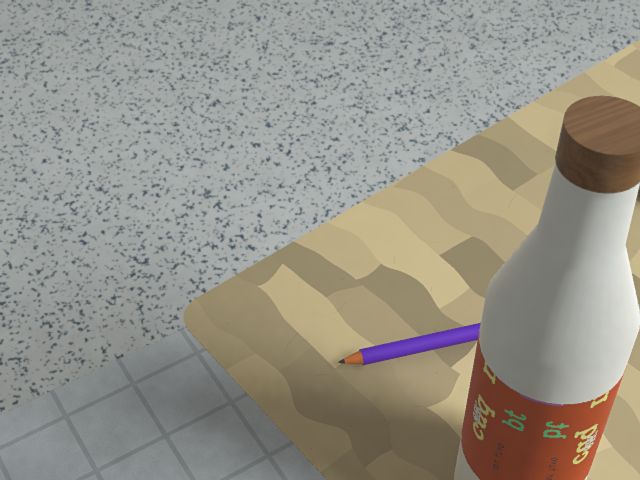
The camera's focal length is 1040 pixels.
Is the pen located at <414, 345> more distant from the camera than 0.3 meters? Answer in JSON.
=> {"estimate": true}
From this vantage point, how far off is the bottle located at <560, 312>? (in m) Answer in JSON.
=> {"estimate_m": 0.377}
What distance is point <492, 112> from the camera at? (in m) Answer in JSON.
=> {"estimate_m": 1.934}
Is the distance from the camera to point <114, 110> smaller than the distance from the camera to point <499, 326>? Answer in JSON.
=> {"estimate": false}
